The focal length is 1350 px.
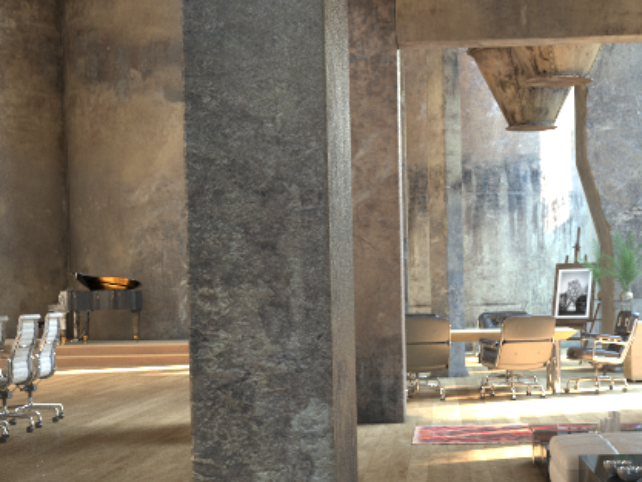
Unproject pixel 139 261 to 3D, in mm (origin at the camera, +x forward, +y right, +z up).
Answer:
(25770, -3428, -393)

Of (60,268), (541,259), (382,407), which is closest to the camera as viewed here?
(382,407)

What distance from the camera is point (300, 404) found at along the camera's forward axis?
418cm

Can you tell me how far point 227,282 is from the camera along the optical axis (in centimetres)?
421

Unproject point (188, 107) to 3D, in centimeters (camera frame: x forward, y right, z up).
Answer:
(424, -41, 41)

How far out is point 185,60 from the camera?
13.9ft

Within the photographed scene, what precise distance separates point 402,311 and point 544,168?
46.5 feet

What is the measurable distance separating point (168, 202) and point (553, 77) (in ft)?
36.4

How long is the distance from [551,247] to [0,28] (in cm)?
1140

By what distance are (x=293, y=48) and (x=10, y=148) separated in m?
23.2

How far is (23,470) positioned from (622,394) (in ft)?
23.9

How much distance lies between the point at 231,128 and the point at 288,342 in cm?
68

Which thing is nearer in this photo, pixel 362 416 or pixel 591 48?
pixel 362 416

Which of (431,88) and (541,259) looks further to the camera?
(541,259)

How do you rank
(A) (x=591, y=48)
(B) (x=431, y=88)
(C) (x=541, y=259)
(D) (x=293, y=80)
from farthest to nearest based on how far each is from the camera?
1. (C) (x=541, y=259)
2. (B) (x=431, y=88)
3. (A) (x=591, y=48)
4. (D) (x=293, y=80)

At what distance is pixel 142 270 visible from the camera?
1014 inches

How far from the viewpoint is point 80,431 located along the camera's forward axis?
11725mm

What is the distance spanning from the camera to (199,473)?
4194 mm

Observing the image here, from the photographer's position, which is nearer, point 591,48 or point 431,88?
point 591,48

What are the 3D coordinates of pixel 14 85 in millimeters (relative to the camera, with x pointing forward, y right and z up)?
(26796, -5939, 2995)

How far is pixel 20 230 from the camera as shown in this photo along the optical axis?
26.7m

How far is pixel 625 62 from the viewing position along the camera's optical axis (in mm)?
18115

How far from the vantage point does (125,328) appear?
25.9 metres
